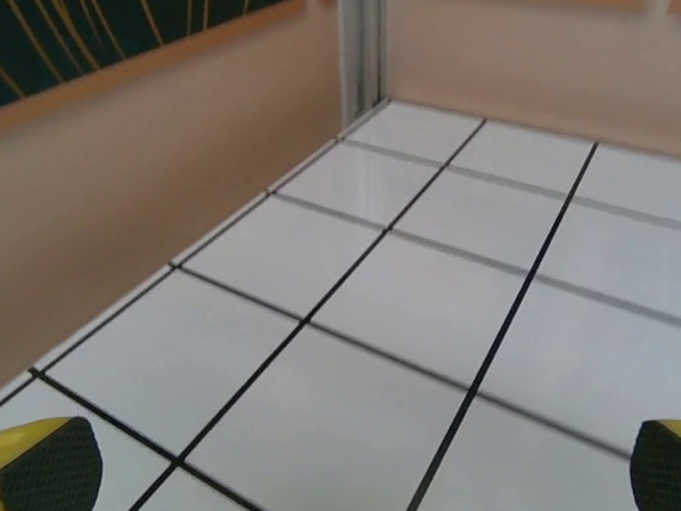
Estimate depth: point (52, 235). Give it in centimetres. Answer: Estimated at 33 cm.
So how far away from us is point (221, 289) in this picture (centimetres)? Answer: That's 34 cm.
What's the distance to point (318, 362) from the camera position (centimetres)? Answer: Approximately 29 cm.
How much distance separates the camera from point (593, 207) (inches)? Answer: Roughly 16 in.
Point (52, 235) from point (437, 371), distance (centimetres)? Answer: ~23 cm
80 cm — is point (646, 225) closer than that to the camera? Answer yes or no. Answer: Yes
